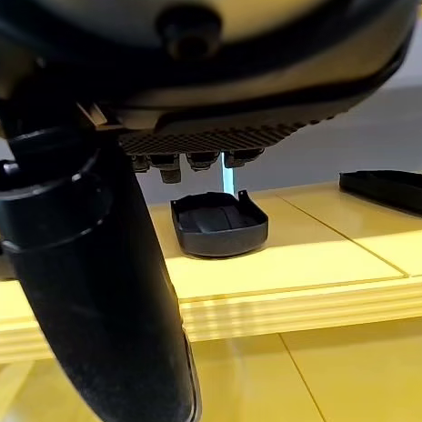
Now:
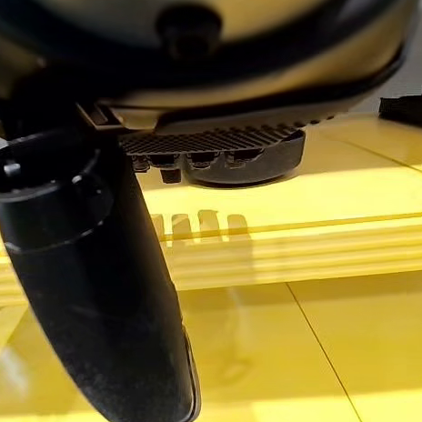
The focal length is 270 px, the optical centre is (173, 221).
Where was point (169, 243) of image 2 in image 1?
hidden
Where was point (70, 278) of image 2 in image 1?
on the gripper
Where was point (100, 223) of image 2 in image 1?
on the gripper
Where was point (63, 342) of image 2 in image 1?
on the gripper
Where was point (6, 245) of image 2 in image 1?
on the gripper
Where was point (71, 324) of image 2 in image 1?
on the gripper
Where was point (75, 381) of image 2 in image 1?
on the gripper
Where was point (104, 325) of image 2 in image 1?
on the gripper
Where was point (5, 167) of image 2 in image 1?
on the gripper
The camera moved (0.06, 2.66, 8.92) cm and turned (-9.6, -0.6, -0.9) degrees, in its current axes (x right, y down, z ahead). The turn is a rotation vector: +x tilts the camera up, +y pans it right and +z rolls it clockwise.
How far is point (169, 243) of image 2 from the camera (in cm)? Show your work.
Same point in image 1: hidden, so can't triangulate
Depth by eye ≈ 21.2 cm
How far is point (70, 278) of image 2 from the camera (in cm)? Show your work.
Same point in image 1: it moves with the camera, so can't triangulate
Depth by eye ≈ 6.1 cm
